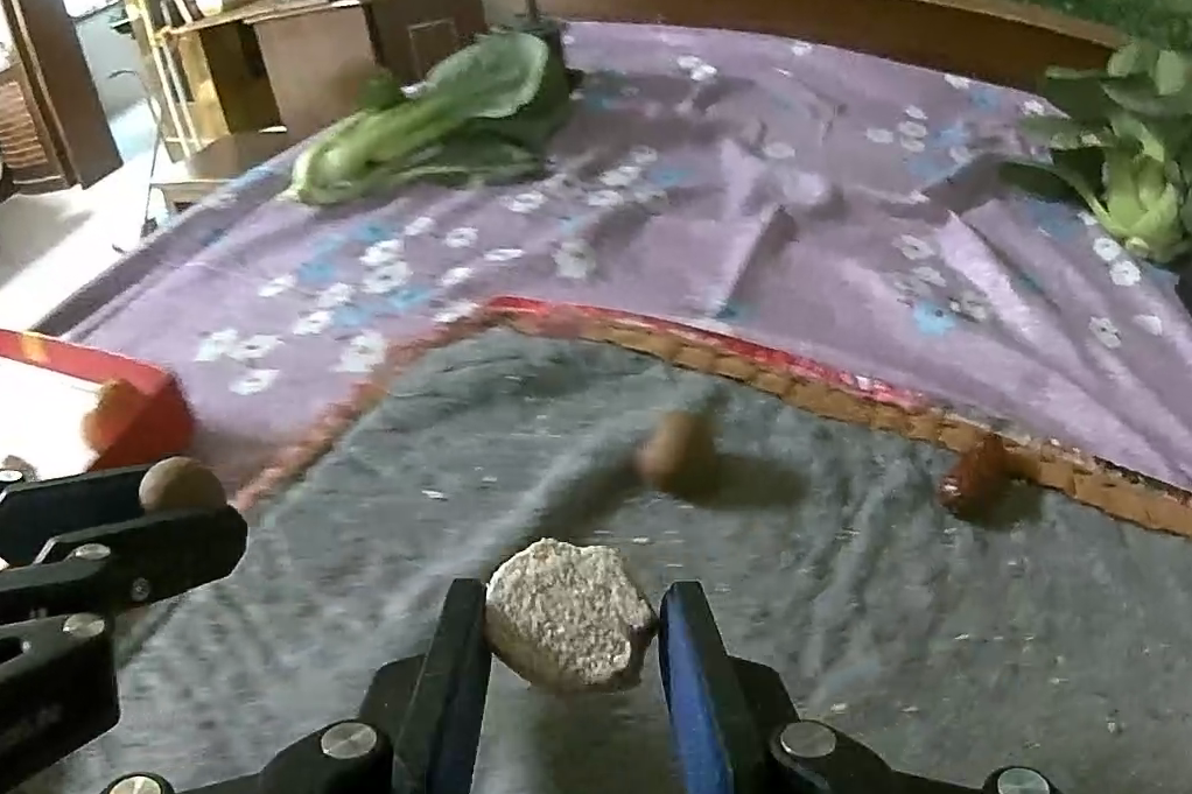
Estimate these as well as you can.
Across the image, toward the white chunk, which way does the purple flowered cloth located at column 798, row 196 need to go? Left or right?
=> left
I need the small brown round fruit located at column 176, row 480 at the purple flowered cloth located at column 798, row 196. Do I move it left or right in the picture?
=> right
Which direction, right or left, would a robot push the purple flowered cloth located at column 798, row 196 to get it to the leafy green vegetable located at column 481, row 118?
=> left
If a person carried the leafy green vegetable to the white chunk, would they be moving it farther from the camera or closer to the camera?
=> closer
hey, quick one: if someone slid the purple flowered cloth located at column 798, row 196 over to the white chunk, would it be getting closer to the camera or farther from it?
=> closer
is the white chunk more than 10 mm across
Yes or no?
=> yes
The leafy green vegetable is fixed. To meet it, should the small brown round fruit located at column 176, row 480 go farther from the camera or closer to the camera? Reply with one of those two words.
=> farther
